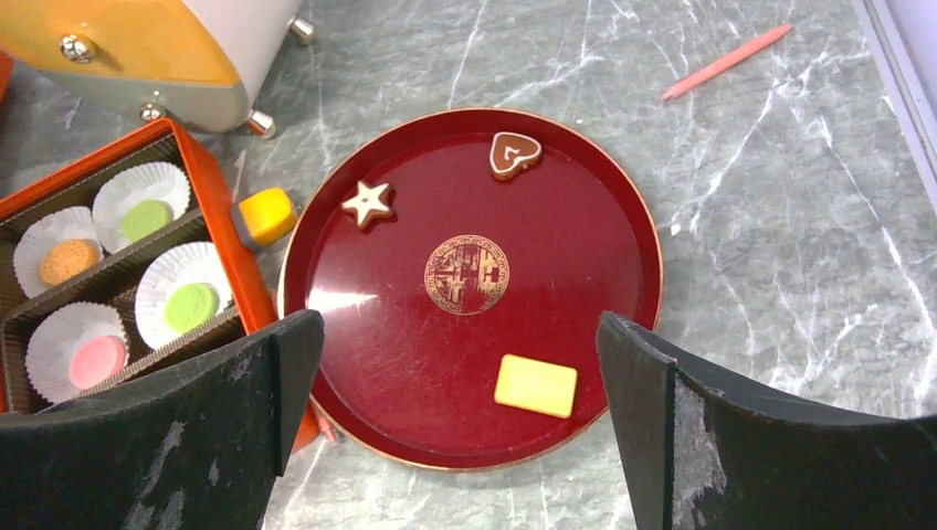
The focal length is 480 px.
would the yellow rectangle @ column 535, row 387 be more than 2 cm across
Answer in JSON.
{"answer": true}

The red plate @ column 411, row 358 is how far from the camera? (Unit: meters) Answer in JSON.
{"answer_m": 0.377}

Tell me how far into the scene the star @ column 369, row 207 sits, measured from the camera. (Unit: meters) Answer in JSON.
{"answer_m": 0.421}

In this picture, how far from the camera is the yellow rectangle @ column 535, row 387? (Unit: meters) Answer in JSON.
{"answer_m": 0.346}

